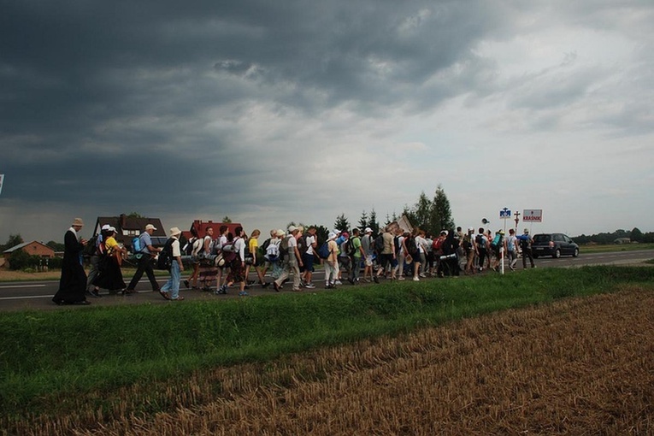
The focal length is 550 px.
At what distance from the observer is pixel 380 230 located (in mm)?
20406

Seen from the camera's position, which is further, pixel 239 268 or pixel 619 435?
pixel 239 268

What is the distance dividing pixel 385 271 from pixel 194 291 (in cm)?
753

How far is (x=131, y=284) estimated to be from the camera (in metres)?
15.3

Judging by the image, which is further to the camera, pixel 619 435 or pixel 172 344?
pixel 172 344

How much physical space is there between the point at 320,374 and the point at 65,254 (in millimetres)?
7359

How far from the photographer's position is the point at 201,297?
47.4 feet

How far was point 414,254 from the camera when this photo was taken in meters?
21.0

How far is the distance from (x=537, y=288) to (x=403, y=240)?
5554mm

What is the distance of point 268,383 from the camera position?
7.67 m

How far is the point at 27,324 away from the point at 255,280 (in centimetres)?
1085

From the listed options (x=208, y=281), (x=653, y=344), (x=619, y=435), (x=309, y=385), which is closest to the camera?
(x=619, y=435)

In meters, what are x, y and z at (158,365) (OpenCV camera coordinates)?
(-2.70, 2.37, 8.84)

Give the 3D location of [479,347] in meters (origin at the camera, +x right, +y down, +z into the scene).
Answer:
(2.67, 2.28, 9.68)

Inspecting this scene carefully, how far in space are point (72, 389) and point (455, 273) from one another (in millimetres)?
18048

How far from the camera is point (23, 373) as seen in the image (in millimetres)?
8898

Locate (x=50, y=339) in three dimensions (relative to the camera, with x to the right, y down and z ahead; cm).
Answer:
(-494, 217, 982)

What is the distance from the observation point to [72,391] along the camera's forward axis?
7.55m

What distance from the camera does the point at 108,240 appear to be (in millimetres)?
14250

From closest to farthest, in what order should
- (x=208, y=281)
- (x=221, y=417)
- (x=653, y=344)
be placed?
(x=221, y=417) → (x=653, y=344) → (x=208, y=281)

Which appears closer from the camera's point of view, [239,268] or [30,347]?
[30,347]

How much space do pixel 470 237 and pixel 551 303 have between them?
9107mm

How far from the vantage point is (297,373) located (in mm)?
8156
